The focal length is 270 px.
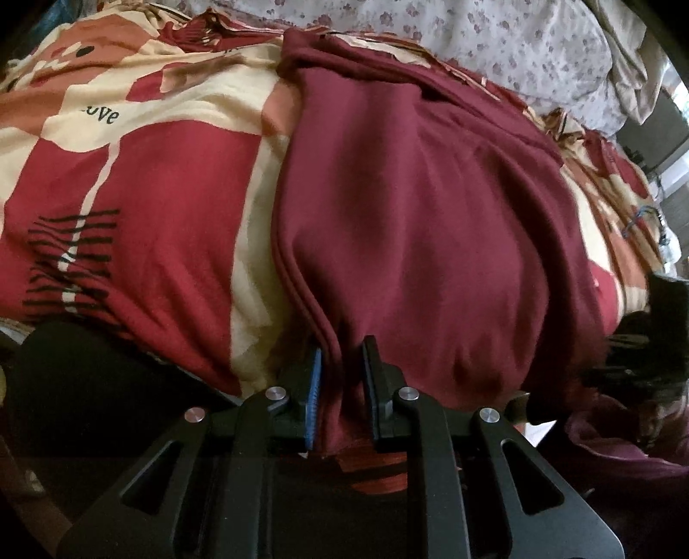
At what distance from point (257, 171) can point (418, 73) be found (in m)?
0.217

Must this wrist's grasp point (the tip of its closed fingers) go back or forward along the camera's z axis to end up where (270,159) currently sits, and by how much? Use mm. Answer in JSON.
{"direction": "forward", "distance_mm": 23}

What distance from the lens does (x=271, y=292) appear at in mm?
138

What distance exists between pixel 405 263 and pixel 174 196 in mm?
136

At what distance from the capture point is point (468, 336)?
0.121 meters

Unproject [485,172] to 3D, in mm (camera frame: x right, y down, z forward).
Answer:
(119, -90, 182)

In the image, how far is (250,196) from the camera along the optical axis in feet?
0.479

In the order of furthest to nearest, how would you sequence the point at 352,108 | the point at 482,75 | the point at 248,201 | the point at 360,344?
the point at 482,75 > the point at 352,108 > the point at 248,201 > the point at 360,344

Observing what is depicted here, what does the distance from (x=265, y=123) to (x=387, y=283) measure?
0.462ft

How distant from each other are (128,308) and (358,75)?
278 mm

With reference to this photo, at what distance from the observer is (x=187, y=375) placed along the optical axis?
0.422 feet

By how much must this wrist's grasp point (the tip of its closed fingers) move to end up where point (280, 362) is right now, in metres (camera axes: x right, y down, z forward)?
(-0.033, 0.010, 0.009)

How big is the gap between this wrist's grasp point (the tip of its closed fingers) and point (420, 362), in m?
0.040

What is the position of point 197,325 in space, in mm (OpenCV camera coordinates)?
(-78, 24, 127)

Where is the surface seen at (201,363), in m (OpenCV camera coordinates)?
(-0.079, 0.046, 0.130)

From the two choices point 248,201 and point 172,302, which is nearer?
point 172,302

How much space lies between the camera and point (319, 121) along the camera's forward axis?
153 mm

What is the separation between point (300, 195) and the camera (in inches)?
4.77

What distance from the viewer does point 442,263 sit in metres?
0.125

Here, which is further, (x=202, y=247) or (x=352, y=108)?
(x=352, y=108)

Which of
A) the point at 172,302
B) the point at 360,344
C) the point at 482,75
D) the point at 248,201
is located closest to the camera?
the point at 360,344

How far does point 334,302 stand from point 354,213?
4.7cm

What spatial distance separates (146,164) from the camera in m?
0.128

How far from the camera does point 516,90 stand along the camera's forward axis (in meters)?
0.372

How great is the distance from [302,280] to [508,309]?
0.116 meters

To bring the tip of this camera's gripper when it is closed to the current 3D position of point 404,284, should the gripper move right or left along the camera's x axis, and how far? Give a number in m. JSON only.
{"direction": "right", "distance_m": 0.029}
